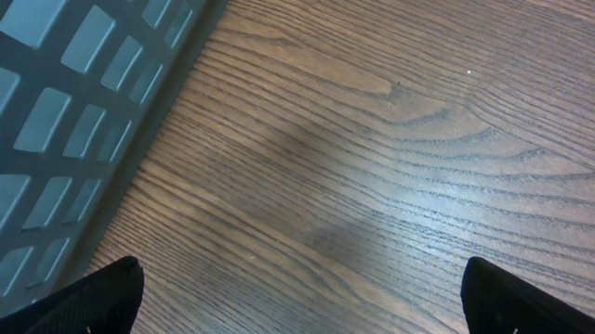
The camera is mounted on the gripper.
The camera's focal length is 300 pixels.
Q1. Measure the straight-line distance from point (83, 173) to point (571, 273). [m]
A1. 0.283 m

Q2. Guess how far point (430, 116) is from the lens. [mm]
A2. 202 mm

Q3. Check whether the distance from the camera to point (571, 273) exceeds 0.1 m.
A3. yes

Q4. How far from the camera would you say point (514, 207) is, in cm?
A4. 18.9 cm

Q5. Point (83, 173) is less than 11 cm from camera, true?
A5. no

